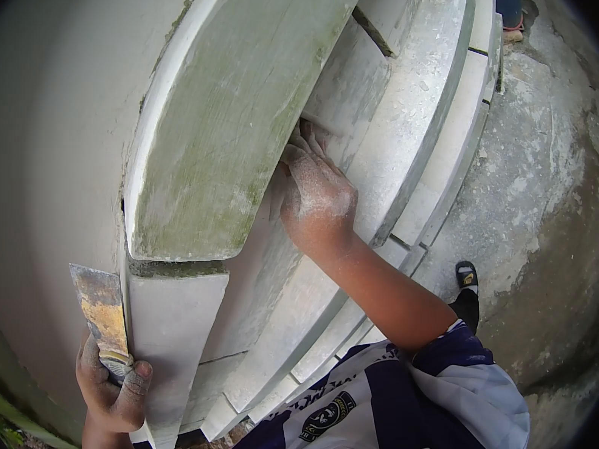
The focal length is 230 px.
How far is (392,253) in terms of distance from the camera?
54.8 centimetres

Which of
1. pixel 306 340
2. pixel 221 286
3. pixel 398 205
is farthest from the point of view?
pixel 306 340

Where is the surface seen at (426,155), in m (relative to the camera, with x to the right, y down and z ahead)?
(0.191, -0.102, 0.300)

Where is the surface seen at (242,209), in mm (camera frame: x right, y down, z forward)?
(-35, -9, 139)

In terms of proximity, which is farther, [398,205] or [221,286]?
[398,205]

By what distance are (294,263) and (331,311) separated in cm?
10.5

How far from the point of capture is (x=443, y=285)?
1.05m

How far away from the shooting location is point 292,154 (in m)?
0.20

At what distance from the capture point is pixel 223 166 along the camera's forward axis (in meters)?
0.12

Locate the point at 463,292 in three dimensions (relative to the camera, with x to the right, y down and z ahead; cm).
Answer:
(78.6, 32.2, 87.2)

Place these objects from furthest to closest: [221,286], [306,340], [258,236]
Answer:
[306,340], [258,236], [221,286]

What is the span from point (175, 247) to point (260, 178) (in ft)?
0.21

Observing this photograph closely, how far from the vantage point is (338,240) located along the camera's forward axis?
233mm

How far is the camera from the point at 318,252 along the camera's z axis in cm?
24.0

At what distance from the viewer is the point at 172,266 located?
0.457 ft

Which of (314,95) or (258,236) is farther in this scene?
(258,236)

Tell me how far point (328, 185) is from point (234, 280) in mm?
181

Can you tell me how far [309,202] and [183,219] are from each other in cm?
12.1

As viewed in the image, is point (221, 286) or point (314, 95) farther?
point (314, 95)

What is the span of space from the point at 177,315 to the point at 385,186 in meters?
0.28

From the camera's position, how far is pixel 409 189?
0.32m

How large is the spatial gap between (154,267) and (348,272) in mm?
192

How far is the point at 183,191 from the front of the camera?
10.6 centimetres
